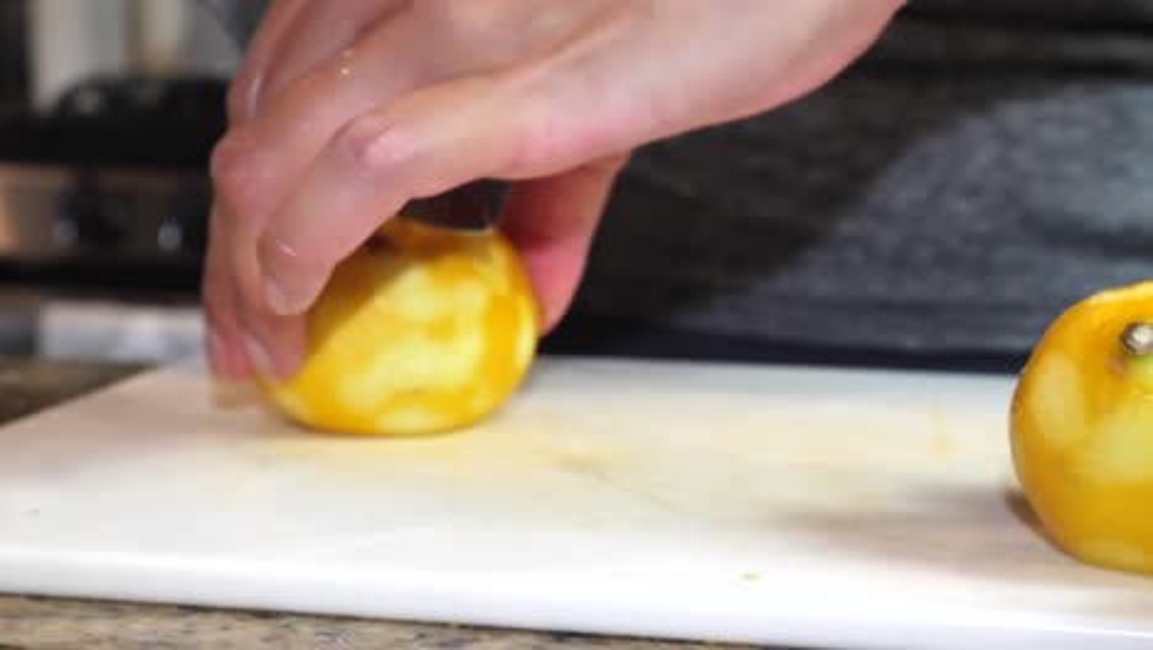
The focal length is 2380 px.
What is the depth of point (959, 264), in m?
0.67
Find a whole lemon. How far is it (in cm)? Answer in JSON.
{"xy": [415, 336], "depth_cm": 55.4}
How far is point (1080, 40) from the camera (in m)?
0.65
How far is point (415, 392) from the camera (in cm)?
55.4
